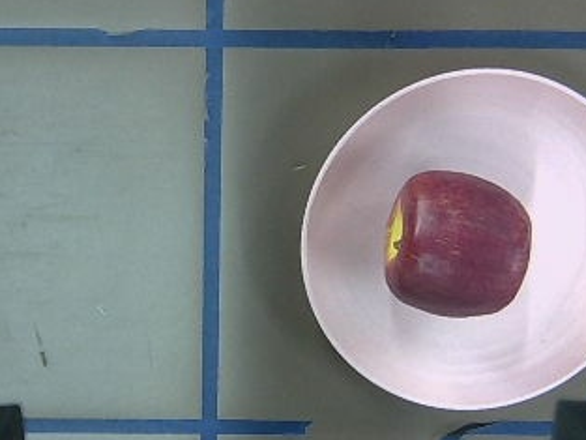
The picture puts the surface at (302, 304) at a depth of 20.6 inches.
The camera sees the surface at (380, 60) at a depth of 19.4 inches.
In this image, the depth of the surface at (206, 276) is roughly 20.2 inches.
The vector from the surface at (75, 15) to the surface at (206, 276) has a length of 6.5 inches.
The range from the camera to the surface at (75, 15) is 18.6 inches.
The surface at (309, 81) sits 19.4 inches from the camera.
The surface at (92, 364) has a depth from the camera of 20.5 inches.
Judging by eye, the surface at (190, 115) is 19.3 inches from the camera.
